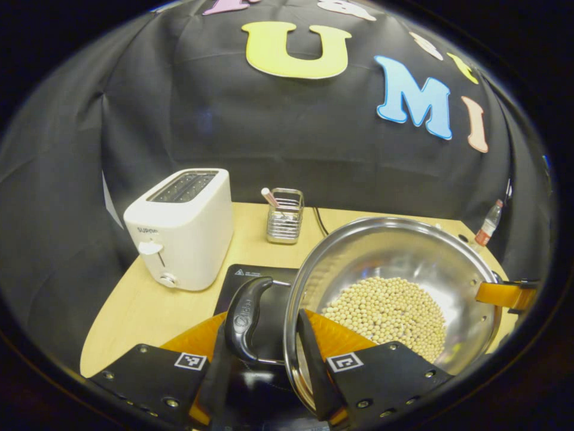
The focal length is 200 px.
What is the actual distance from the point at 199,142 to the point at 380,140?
1.873ft

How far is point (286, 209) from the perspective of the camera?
0.424 m

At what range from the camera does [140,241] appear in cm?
19.7

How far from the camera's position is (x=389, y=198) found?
0.645 metres

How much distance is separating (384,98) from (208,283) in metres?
0.737

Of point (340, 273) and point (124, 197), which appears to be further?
point (124, 197)

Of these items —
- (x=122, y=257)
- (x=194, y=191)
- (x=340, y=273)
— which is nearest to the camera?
(x=340, y=273)

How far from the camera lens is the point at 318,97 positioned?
449 mm

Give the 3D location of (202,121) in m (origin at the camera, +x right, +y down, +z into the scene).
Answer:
(-0.238, -0.317, 0.457)

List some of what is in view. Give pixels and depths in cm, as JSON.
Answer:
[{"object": "white toaster", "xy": [182, 226], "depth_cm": 20.1}]

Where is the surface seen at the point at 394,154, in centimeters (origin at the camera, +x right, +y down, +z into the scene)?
(37.5, -23.6, 55.3)

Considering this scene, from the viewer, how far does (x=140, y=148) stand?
461 mm

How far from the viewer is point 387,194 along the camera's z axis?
2.084ft

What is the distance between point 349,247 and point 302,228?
316mm

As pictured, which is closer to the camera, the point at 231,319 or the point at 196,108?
the point at 231,319

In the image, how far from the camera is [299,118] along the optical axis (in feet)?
1.597

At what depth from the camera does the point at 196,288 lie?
0.268 metres

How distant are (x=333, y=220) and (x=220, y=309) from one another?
43.7 centimetres
